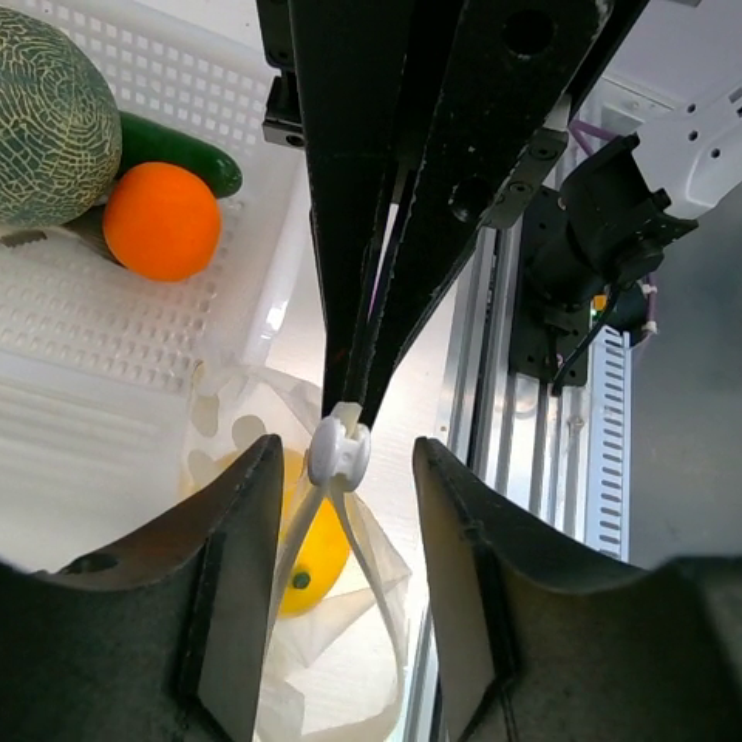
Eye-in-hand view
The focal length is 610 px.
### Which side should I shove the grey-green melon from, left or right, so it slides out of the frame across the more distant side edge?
left

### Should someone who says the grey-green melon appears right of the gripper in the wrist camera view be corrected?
yes

